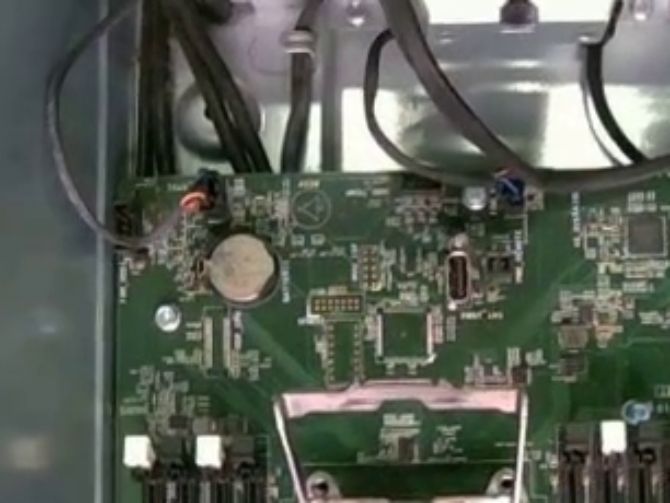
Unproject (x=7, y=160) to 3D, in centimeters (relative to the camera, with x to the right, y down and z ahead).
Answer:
(-7.8, -2.1, 22.3)

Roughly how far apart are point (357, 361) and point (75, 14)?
0.419 feet

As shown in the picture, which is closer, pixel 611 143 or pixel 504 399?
pixel 504 399

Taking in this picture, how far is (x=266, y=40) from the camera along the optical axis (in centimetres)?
30.3

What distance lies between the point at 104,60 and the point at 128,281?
0.219 ft

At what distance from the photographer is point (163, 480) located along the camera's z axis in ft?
0.842

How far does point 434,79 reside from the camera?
208mm

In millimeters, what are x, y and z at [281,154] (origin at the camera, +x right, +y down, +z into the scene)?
(-16, -31, 288)

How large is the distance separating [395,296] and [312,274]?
26 millimetres

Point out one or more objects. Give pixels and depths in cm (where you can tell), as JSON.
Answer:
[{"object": "green motherboard", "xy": [399, 276], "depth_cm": 26.6}, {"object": "cpu cover", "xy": [347, 403]}]

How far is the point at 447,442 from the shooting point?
0.835 ft

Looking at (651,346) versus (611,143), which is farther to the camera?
(611,143)

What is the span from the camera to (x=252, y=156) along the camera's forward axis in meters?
0.290

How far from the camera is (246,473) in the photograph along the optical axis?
0.253 m

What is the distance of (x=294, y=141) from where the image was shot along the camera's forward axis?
11.32 inches

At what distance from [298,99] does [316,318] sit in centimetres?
7.4

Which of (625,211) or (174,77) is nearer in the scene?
(625,211)

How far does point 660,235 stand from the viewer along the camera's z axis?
0.257 metres
